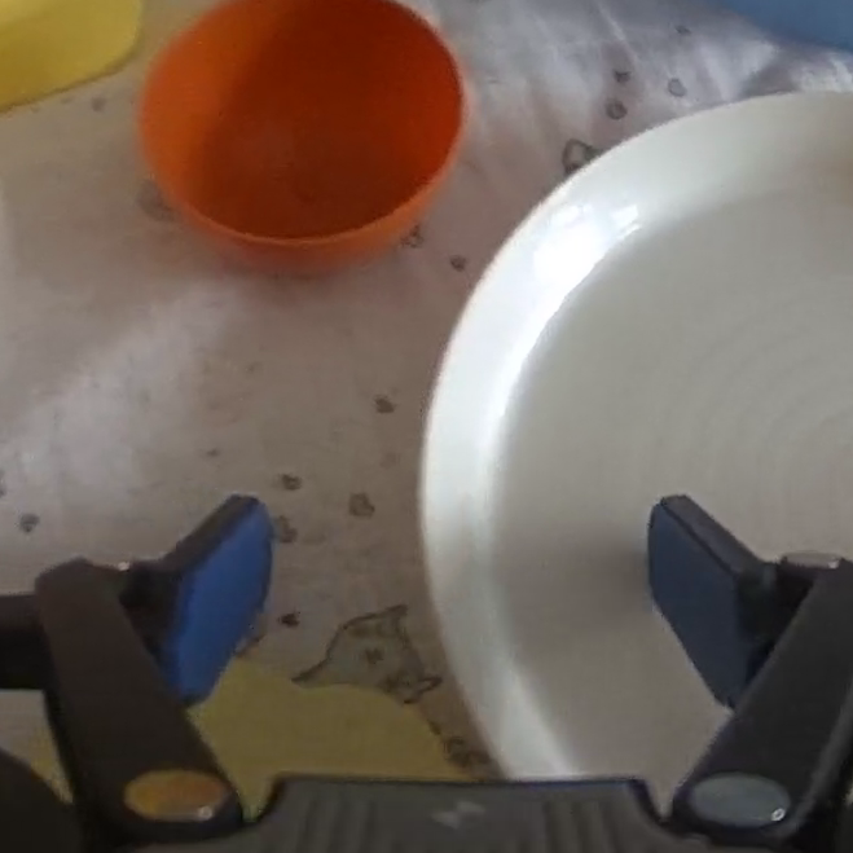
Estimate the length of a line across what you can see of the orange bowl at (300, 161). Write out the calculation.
Real span ≈ 6.5 cm
Edges: (159, 52), (435, 189)
Span in the image = √((435 − 159)² + (189 − 52)²) = 308 px
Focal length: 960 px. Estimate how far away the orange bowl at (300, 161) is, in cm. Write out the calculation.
Distance = focal length × real span ÷ span in the image = 960 × 6.5 ÷ 308 = 20.3 cm
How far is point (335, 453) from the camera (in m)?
0.18
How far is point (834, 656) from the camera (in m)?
0.08
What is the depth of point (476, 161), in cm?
22.4
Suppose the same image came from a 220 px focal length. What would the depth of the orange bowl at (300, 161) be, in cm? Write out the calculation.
Distance = focal length × real span ÷ span in the image = 220 × 6.5 ÷ 308 = 4.6 cm
